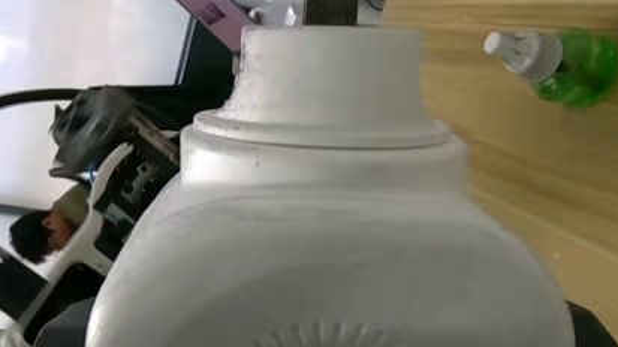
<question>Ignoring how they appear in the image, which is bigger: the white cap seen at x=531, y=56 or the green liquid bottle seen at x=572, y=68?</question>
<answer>The green liquid bottle</answer>
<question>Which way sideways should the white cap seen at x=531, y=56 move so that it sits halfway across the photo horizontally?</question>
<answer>Left</answer>
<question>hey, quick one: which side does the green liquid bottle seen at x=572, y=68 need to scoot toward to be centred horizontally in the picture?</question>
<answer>Left</answer>
